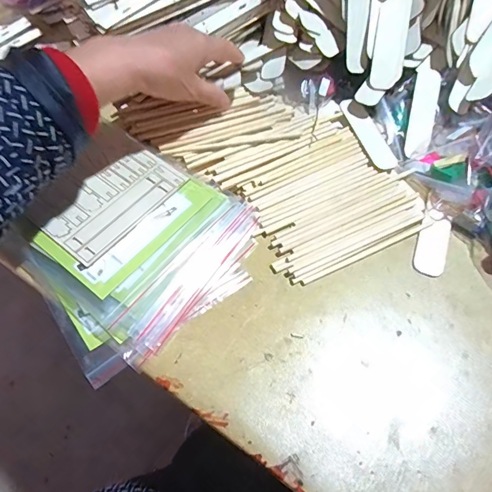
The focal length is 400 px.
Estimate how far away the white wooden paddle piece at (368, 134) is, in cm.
45.4
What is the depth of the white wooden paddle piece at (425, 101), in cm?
45.3
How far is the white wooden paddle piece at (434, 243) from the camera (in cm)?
39.5
